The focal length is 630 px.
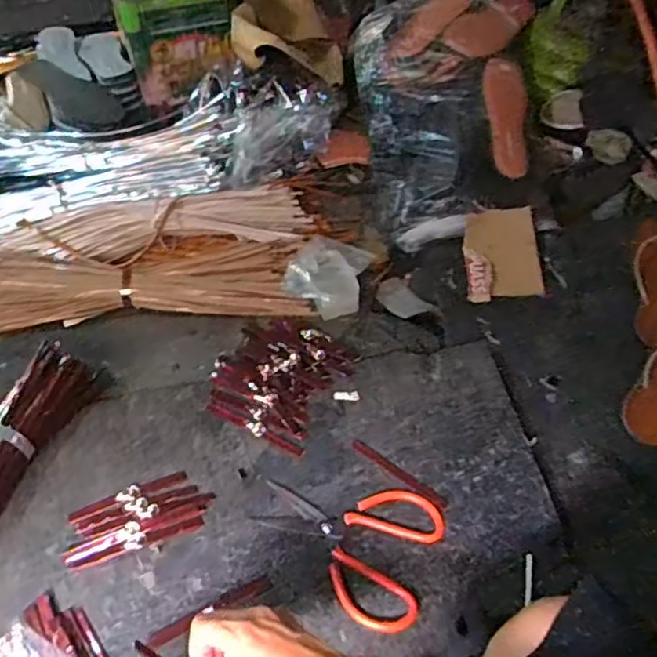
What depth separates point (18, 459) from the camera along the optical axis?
74.8cm

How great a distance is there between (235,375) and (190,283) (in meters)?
0.202

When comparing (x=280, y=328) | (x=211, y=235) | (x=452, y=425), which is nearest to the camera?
(x=452, y=425)

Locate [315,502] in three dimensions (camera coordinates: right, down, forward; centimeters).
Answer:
(-1.5, 20.7, 74.2)

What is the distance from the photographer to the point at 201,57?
4.033 ft

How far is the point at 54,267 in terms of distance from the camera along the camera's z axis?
0.937 metres

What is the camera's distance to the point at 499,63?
1023mm

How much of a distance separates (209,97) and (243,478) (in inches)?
29.27

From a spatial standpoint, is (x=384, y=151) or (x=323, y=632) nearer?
(x=323, y=632)

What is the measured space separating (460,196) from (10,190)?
0.778 metres

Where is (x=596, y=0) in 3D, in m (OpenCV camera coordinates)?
(0.462, -0.566, 1.080)

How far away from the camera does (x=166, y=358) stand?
890 mm

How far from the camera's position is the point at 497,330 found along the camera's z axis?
943 millimetres

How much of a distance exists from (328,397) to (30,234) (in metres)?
0.569

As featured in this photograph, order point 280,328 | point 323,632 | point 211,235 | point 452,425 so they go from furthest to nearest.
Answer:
1. point 211,235
2. point 280,328
3. point 452,425
4. point 323,632

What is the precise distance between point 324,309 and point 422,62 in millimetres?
481

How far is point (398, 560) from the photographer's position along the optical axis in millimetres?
702

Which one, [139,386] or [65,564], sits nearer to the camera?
[65,564]

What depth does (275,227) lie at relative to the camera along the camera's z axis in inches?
40.88

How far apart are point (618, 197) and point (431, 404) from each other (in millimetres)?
586

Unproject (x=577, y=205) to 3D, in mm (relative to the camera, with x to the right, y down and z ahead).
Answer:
(455, -226, 1145)

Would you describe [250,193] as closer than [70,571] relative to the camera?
No

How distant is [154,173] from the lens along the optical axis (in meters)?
1.065
